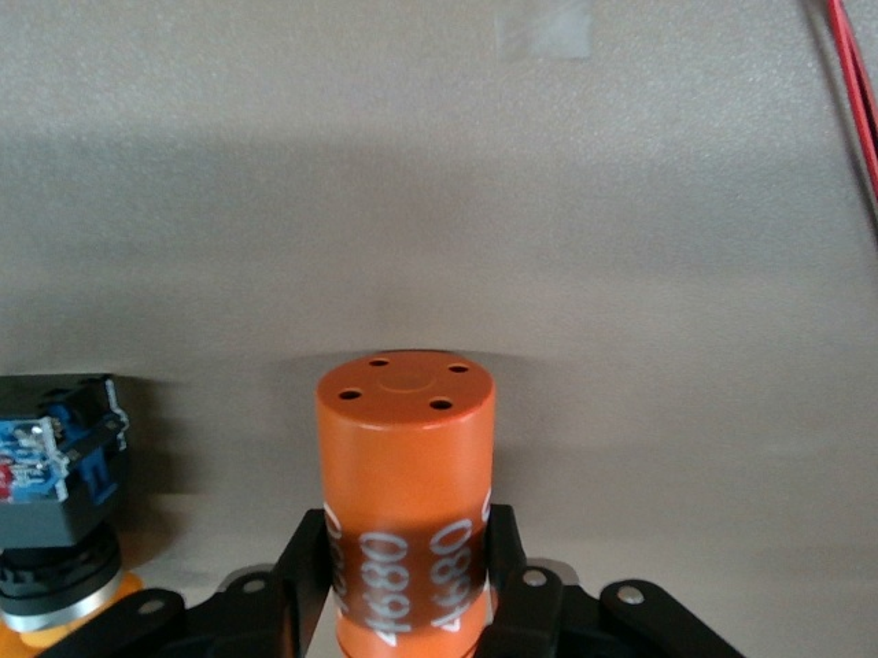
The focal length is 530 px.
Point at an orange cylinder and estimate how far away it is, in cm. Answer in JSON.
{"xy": [404, 417], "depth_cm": 11.9}
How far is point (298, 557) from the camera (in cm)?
12.9
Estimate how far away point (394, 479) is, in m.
0.119
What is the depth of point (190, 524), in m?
0.175
